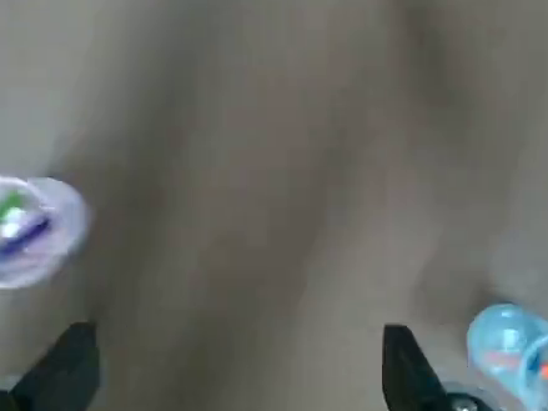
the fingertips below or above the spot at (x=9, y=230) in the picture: below
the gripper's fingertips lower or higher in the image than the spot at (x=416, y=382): higher
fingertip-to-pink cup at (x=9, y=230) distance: 34.4 centimeters
